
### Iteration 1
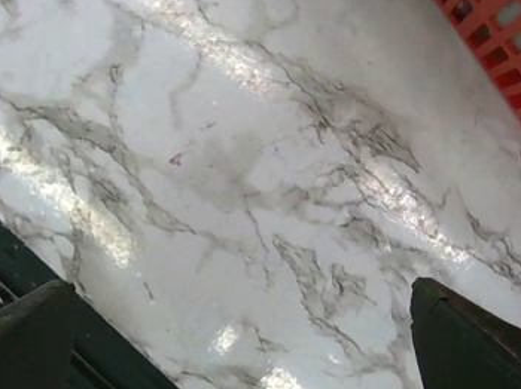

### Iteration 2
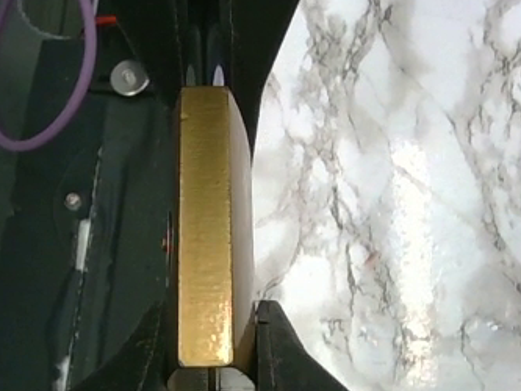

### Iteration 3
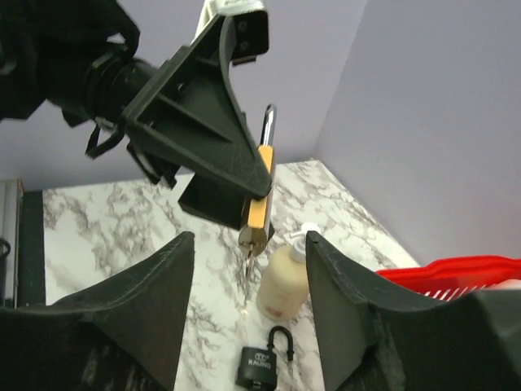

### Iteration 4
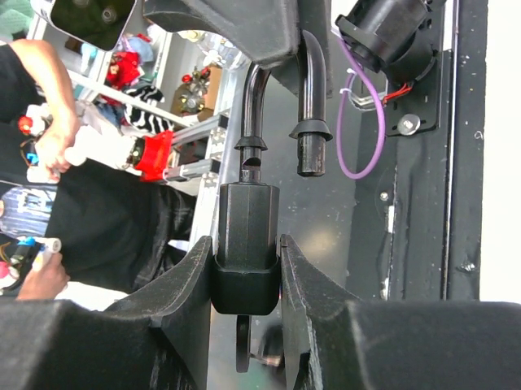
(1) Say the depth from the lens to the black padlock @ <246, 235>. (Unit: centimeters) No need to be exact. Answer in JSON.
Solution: {"answer_cm": 11}
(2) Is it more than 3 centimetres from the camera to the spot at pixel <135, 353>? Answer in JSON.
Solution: {"answer": true}
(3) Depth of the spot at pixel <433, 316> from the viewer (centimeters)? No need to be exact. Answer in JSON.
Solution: {"answer_cm": 3}
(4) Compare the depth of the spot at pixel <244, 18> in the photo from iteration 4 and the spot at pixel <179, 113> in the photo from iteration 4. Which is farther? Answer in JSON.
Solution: {"answer": "spot at pixel <179, 113> in the photo from iteration 4"}
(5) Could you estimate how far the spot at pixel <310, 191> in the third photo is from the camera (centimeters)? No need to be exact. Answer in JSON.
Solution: {"answer_cm": 83}
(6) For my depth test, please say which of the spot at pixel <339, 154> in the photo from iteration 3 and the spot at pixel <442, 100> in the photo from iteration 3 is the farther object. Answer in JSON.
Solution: {"answer": "spot at pixel <339, 154> in the photo from iteration 3"}
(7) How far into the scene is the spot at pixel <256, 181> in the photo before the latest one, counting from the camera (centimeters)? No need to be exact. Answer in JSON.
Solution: {"answer_cm": 17}
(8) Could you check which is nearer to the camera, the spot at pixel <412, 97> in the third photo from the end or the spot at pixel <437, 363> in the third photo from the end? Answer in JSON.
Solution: {"answer": "spot at pixel <437, 363> in the third photo from the end"}
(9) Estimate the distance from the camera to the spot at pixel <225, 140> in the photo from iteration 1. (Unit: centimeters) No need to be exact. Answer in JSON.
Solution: {"answer_cm": 38}
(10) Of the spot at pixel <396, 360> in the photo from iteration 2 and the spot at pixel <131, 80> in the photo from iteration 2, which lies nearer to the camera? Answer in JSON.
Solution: {"answer": "spot at pixel <396, 360> in the photo from iteration 2"}
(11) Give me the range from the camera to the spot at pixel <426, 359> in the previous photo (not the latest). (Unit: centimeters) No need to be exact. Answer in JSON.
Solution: {"answer_cm": 5}
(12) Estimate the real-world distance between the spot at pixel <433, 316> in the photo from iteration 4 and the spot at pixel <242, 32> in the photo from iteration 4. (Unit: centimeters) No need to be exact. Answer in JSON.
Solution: {"answer_cm": 9}
